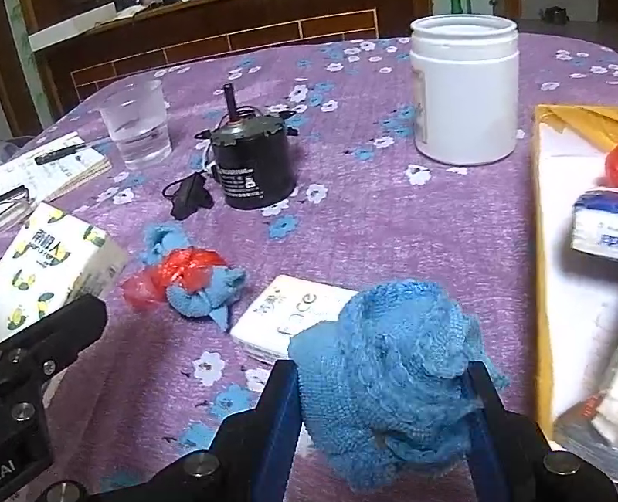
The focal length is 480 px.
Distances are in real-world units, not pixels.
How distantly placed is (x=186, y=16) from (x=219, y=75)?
26.81 inches

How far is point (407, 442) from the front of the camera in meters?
0.10

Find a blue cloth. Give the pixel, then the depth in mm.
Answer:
[395, 377], 103 mm

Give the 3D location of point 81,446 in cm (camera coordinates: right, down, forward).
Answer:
(-11.5, 9.5, 20.2)

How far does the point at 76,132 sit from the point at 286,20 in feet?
2.55

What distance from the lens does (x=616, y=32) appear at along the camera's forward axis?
334.9 centimetres

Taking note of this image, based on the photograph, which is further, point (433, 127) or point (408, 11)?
point (408, 11)

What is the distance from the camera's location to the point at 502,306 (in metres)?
0.22

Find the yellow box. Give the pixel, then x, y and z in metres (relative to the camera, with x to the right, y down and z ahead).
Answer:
(545, 338), at (0.084, 0.032, 0.154)

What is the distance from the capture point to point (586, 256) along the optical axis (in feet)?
0.76

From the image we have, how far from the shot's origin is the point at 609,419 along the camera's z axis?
13.8 centimetres

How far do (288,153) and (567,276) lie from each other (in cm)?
21.3

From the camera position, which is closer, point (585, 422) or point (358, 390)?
point (358, 390)

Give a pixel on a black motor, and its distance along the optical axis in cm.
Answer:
(252, 164), 33.2 cm

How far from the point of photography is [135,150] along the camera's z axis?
1.473 ft

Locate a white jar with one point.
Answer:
(464,91)

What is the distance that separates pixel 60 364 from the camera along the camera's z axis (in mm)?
142

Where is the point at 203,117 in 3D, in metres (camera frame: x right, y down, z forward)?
(-0.127, -0.156, 0.536)

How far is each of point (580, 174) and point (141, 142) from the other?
39.1 centimetres

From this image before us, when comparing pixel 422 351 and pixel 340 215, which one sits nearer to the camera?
pixel 422 351

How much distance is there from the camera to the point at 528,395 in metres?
0.18
